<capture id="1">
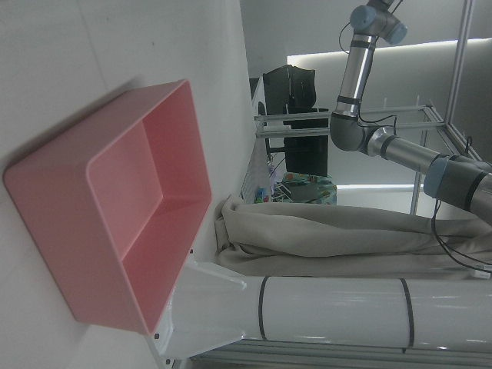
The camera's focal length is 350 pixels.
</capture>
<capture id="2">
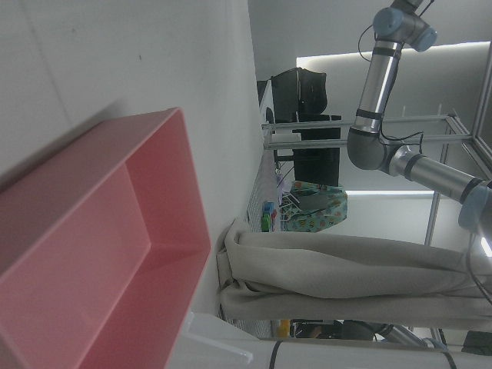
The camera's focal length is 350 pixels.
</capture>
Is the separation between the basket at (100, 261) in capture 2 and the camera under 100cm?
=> yes
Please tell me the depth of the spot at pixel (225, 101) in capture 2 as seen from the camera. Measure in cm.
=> About 104.2cm from the camera.
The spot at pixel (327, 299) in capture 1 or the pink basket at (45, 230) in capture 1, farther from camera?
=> The spot at pixel (327, 299) in capture 1, by depth.
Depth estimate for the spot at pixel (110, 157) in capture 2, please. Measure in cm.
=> It's about 33.1cm away.
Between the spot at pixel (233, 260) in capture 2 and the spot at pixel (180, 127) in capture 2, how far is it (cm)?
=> ~52.3cm
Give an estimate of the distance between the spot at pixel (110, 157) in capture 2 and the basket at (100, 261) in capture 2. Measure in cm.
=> I get 17.7cm.
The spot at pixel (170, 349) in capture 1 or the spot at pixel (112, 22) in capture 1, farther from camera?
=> The spot at pixel (170, 349) in capture 1 lies farther out.
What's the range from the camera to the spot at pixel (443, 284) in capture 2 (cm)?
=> Roughly 88.9cm.
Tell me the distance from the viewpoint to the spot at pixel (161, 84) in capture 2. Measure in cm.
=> Roughly 62.8cm.
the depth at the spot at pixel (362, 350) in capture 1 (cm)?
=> It's 75.1cm away.
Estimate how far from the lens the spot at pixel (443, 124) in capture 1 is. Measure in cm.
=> Looks like 163.5cm.
